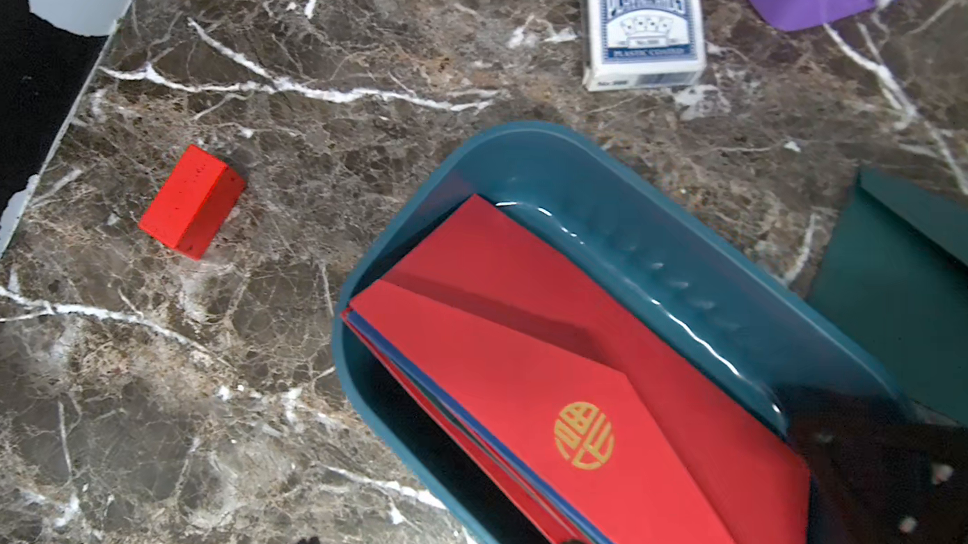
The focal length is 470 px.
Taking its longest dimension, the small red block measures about 0.06 m.
